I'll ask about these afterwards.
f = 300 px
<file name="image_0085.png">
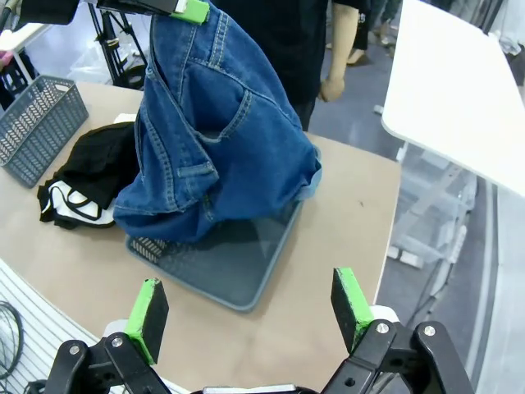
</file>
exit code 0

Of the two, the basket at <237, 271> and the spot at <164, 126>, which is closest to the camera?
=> the spot at <164, 126>
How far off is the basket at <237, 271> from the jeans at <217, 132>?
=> about 27.8 cm
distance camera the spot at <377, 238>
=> about 55.8 cm
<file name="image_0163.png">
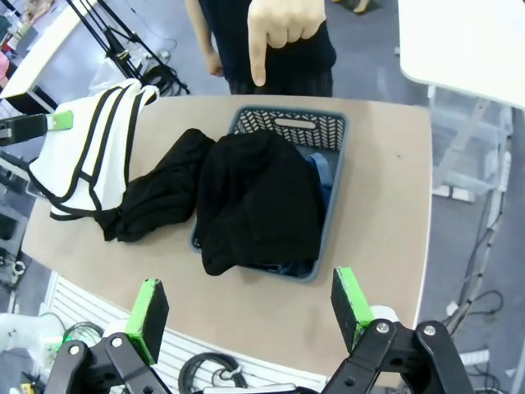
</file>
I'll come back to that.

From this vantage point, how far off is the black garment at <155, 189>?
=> about 64.5 cm
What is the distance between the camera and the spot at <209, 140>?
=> about 67.6 cm
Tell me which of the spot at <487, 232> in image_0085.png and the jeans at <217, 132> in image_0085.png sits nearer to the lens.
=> the jeans at <217, 132> in image_0085.png
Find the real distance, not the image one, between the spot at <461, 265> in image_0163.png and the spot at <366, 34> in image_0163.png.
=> about 168.4 cm
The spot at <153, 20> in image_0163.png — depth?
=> about 266.4 cm
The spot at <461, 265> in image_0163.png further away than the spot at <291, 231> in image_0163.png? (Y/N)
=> Y
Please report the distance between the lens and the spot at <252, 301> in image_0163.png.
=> about 56.2 cm
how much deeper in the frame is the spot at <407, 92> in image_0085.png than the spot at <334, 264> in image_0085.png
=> about 25.3 cm
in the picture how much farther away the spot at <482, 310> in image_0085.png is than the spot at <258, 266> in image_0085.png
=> about 73.3 cm
